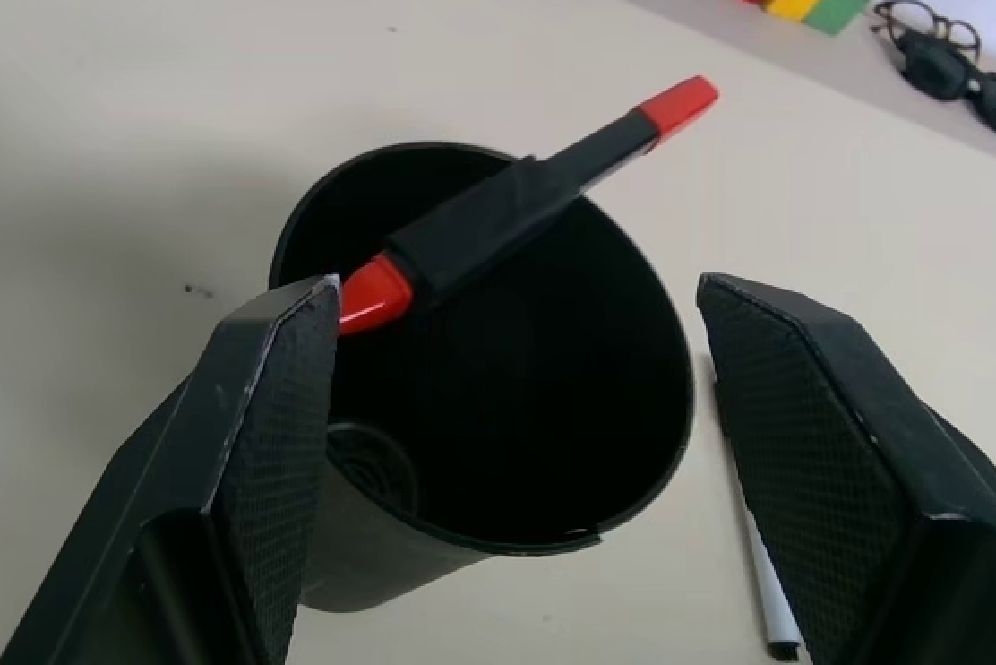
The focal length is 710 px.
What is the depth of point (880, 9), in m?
0.648
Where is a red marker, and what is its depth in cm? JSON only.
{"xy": [454, 244], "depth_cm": 13.7}
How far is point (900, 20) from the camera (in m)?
0.645
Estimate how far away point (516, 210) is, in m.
0.146
